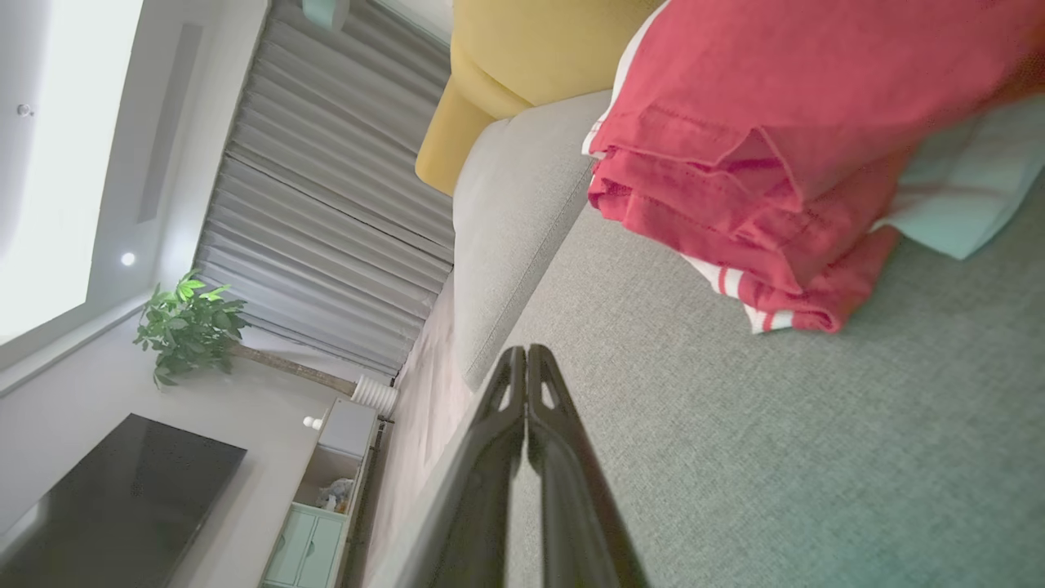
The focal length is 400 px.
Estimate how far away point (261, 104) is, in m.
3.053
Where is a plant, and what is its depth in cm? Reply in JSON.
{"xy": [191, 326], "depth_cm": 285.2}
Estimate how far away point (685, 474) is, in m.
0.159
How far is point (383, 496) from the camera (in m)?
2.424
